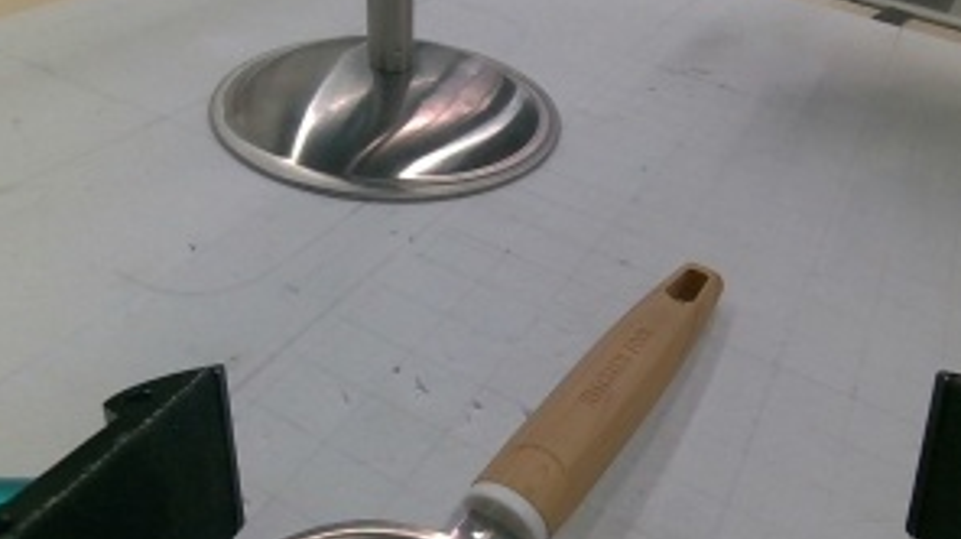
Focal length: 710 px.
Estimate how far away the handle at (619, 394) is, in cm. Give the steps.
Real size ≈ 2.2 cm
Endpoints: (578, 361), (644, 414)
Size in the image = √((644 - 578)² + (414 - 361)²) = 85 px
Depth = focal length · real size / size in the image = 710 · 2.2 / 85 = 18.4 cm
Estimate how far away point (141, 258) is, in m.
0.223
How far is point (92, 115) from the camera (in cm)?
28.1
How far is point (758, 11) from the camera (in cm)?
47.4
